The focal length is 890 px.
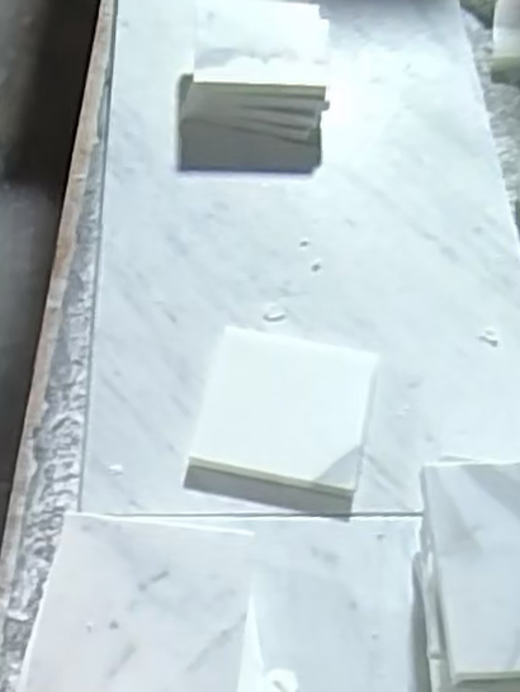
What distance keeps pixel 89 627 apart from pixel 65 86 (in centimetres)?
154.5

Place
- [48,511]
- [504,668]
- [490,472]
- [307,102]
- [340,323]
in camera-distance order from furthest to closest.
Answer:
[307,102] → [340,323] → [48,511] → [490,472] → [504,668]

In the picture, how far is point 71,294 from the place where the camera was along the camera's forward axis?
64.4 centimetres

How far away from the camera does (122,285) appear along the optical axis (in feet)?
2.103

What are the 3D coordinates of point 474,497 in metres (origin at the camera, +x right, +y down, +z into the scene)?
(0.101, 0.071, 0.414)

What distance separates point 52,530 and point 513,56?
1.801ft

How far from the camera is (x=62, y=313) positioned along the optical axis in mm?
636

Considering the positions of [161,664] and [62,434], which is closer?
[161,664]

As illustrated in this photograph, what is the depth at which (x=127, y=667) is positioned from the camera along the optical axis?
0.432 metres

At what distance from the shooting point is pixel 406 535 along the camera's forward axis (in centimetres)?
52.3

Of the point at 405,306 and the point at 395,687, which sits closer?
the point at 395,687

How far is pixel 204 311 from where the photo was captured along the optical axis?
61.8 centimetres

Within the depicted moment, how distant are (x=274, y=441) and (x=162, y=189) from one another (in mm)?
241

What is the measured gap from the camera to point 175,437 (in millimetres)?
560

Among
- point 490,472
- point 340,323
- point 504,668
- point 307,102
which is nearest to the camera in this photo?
point 504,668

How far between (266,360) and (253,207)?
148mm

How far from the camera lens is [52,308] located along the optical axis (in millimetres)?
645

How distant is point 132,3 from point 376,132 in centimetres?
24.6

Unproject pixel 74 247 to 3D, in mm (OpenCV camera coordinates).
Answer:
(-138, -72, 678)

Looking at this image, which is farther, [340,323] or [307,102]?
[307,102]

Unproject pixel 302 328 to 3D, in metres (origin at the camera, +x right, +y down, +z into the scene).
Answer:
(0.029, -0.011, 0.613)

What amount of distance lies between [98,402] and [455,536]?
268 millimetres

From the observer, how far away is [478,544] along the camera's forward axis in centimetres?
40.2
